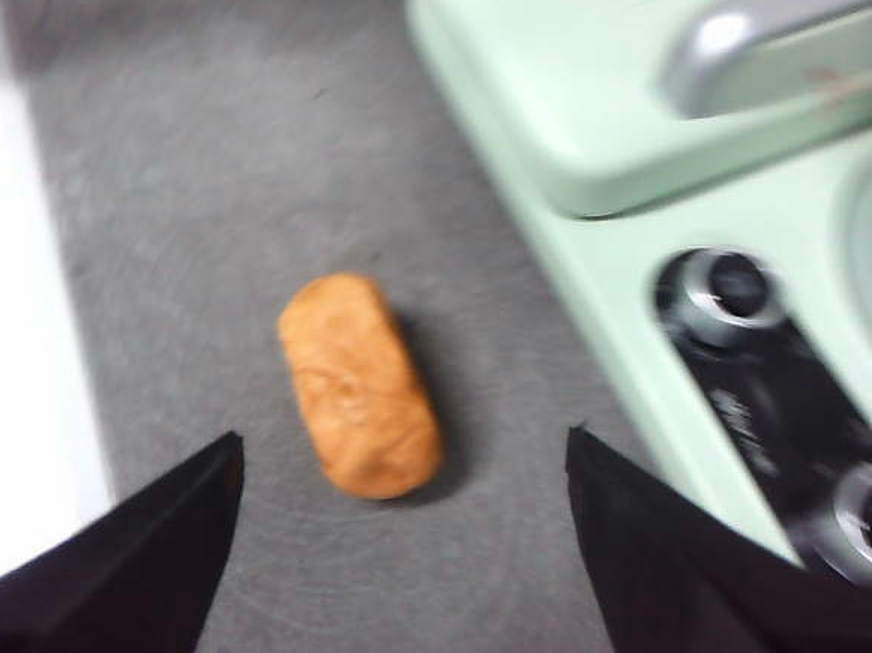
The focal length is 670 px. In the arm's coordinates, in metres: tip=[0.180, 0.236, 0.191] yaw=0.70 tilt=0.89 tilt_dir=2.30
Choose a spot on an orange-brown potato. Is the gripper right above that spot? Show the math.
Orange-brown potato: at (363, 401)
Spot straight below the gripper: (414, 573)
Offset right in the picture ≈ -0.019 m
Offset up in the picture ≈ 0.054 m
Picture right, in the arm's axes = (cos(yaw), sin(yaw)) = (cos(0.70), sin(0.70)) = (0.765, 0.644)
Picture up, in the arm's axes = (-sin(yaw), cos(yaw)) = (-0.644, 0.765)
Move = offset right * picture right + offset up * picture up = -0.019 * (0.765, 0.644) + 0.054 * (-0.644, 0.765) = (-0.049, 0.029) m
Goal = tip + move = (0.180, 0.236) + (-0.049, 0.029) = (0.131, 0.265) m
Distance to move = sqrt((-0.049)^2 + 0.029^2) = 0.057 m
Lined up (within 0.02 m)? 0.057 >= 0.02, so no
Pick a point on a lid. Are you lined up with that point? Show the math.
Lid: at (656, 63)
Spot straight below the gripper: (414, 573)
Offset right in the picture ≈ 0.095 m
Offset up in the picture ≈ 0.176 m
Picture right, in the arm's axes = (cos(yaw), sin(yaw)) = (cos(0.70), sin(0.70)) = (0.765, 0.644)
Picture up, in the arm's axes = (-sin(yaw), cos(yaw)) = (-0.644, 0.765)
Move = offset right * picture right + offset up * picture up = 0.095 * (0.765, 0.644) + 0.176 * (-0.644, 0.765) = (-0.041, 0.196) m
Goal = tip + move = (0.180, 0.236) + (-0.041, 0.196) = (0.139, 0.432) m
Distance to move = sqrt((-0.041)^2 + 0.196^2) = 0.200 m
Lined up (within 0.02 m)? 0.200 >= 0.02, so no
